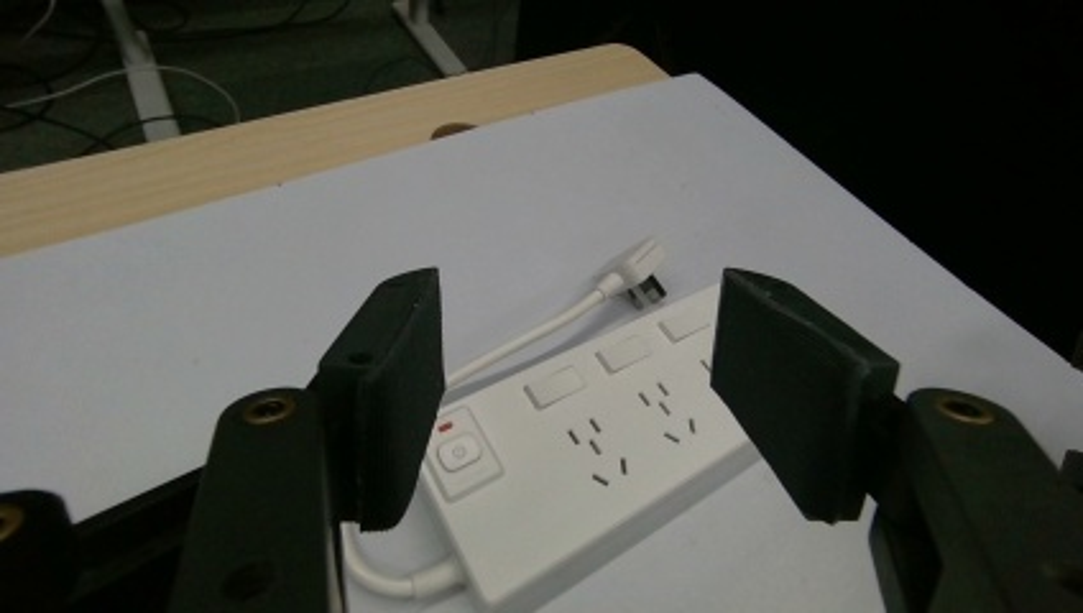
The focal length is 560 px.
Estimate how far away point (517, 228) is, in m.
0.370
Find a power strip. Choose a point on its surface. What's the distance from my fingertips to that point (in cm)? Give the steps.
Where the fingertips would meet: pixel (588, 343), depth ≈ 11.4 cm
Power strip: pixel (575, 453), depth ≈ 25.9 cm
Ahead = object depth − fingertip depth = 25.9 − 11.4 = 14.5 cm
Right of the fingertips ≈ 0.6 cm
Down from the fingertips ≈ 6.1 cm
Distance = √(ahead² + right² + down²) = √(14.5² + 0.6² + 6.1²) = 15.7 cm
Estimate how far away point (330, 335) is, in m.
0.301
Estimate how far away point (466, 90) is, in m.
0.485
